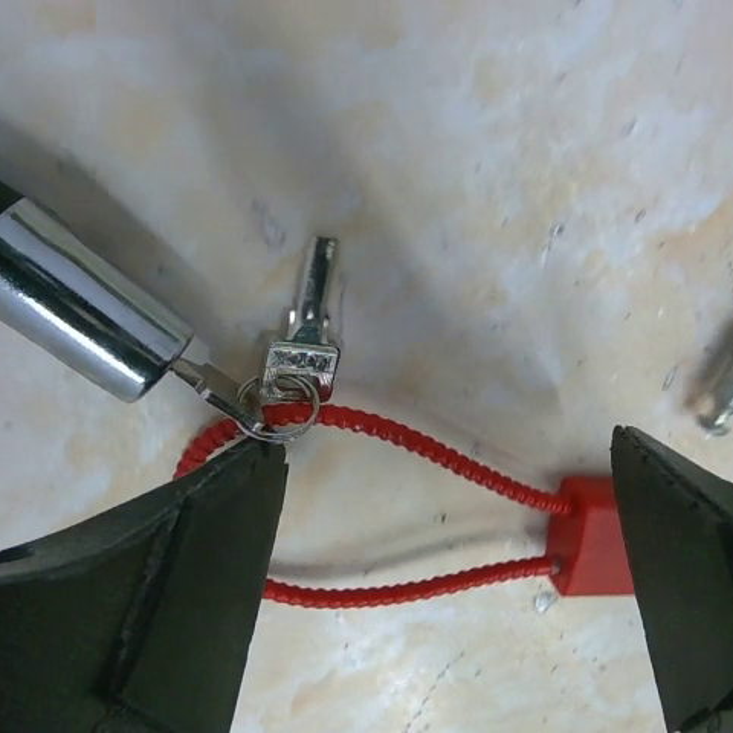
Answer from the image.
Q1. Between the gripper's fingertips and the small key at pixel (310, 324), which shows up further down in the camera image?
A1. The gripper's fingertips.

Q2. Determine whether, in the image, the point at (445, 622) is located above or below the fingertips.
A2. Below.

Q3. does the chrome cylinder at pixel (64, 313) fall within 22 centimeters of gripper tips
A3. Yes.

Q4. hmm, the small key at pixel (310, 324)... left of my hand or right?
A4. Left.

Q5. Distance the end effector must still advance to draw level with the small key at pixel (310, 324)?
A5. About 0.6 inches.

